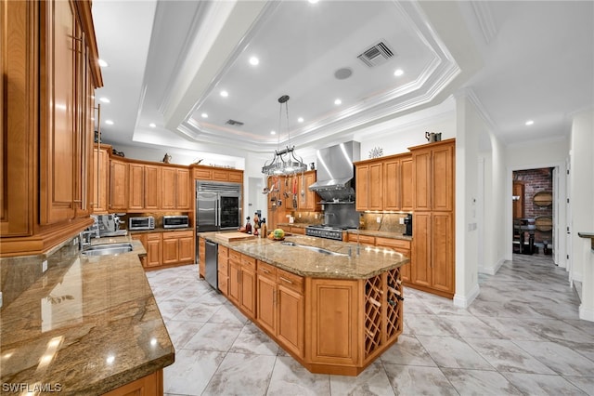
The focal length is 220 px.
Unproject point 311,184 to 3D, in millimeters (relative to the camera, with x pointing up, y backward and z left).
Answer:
(361, -5992, -385)

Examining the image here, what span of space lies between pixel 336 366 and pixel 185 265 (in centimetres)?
453

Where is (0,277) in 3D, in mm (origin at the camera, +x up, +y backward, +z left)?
(-454, -1280, 1698)

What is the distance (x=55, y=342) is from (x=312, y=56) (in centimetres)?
302

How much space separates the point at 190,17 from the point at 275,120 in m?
2.69

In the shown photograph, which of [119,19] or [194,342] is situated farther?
[194,342]

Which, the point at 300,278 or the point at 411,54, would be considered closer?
the point at 300,278

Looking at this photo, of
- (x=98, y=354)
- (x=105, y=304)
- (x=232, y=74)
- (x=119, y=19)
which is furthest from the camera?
(x=232, y=74)

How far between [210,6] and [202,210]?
14.3 ft

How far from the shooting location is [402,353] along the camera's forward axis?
2.14 m

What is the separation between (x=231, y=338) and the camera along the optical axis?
237 centimetres

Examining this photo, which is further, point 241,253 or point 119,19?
point 241,253

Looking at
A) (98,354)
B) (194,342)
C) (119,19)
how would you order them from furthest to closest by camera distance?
(194,342)
(119,19)
(98,354)

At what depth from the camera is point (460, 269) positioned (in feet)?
10.4

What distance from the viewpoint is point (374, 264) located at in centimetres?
201

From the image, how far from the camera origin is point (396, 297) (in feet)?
7.30

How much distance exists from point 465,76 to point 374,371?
3198mm

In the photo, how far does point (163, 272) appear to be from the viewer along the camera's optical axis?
4.68 m

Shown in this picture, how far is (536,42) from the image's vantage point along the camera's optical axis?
7.30 feet

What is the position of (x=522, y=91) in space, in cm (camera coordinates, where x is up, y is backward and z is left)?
(149, -313, -315)

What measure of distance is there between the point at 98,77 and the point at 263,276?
7.26 feet

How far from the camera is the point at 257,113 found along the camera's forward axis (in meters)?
4.34

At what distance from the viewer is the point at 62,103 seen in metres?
0.88
